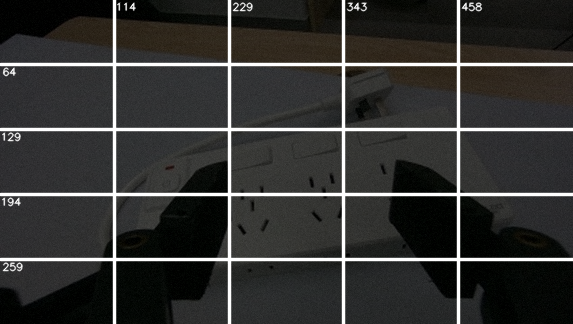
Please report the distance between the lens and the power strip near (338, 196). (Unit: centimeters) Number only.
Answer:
17.1
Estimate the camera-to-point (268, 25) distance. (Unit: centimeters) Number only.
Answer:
150.1
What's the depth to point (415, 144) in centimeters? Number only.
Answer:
18.3
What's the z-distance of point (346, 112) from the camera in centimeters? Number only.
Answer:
23.2
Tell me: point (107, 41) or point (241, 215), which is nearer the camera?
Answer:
point (241, 215)
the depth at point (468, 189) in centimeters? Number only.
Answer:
15.9
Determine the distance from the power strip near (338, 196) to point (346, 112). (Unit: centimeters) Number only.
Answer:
8.6
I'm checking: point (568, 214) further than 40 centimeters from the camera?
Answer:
no
